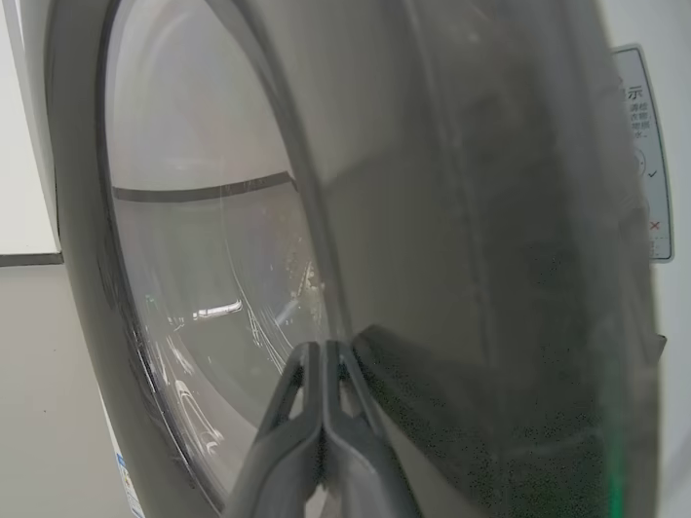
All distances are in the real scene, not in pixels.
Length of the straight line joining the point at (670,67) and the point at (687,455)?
0.162 meters.
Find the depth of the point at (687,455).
0.213 meters.
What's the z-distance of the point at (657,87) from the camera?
0.195 meters.
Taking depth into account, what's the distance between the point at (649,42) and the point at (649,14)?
0.010 meters.
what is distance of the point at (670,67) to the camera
0.191 meters.
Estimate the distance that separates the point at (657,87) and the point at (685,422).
0.141 meters.
